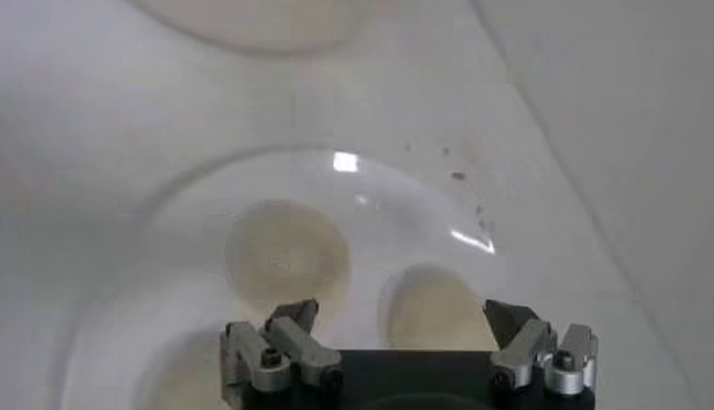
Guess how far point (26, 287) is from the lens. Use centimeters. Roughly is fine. ~27cm.
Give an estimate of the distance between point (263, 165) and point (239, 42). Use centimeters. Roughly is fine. ~12cm.
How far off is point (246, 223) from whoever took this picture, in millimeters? ~314mm.
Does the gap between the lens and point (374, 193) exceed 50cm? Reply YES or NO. NO.
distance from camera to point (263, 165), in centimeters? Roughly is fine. ~33cm.
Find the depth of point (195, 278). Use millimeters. ~291mm.
